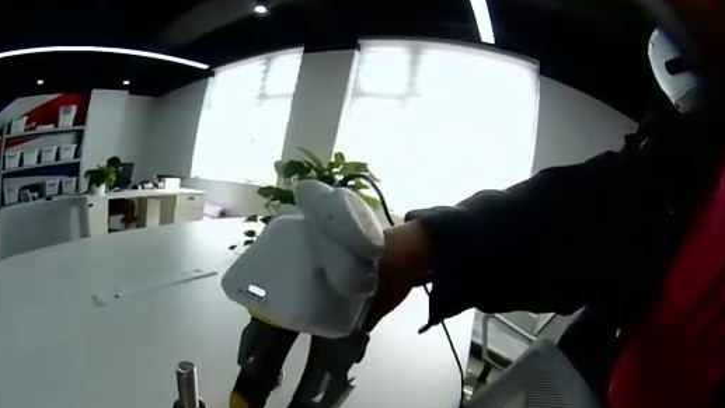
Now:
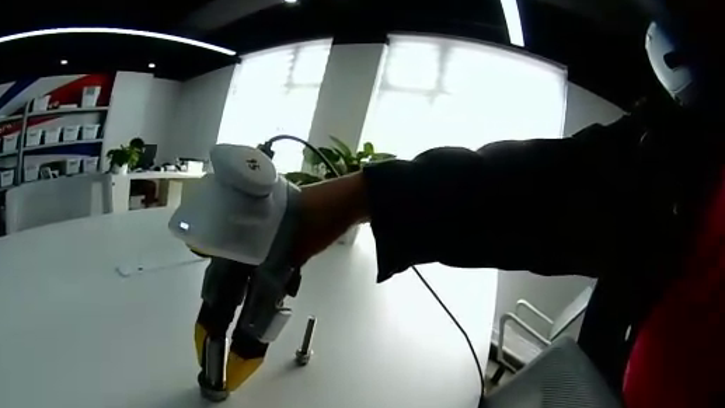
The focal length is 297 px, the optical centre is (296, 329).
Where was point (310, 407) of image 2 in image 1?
out of view
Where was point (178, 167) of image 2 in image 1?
[156, 184]
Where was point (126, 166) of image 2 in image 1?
[104, 186]
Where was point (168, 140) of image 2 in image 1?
[145, 158]
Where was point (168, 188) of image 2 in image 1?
[147, 206]
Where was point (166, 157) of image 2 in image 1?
[143, 175]
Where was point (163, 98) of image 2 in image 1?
[138, 115]
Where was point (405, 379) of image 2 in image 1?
[385, 388]
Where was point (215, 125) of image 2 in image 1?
[190, 141]
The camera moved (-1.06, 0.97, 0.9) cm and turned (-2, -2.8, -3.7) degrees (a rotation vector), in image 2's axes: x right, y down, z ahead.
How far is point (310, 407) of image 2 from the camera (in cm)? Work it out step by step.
Match in image 1: out of view, so can't triangulate
Estimated depth ≈ 30.3 cm
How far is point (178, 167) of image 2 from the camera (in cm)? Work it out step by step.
Match in image 1: (156, 184)
Lens distortion: too large to triangulate
Estimated depth ≈ 307.8 cm
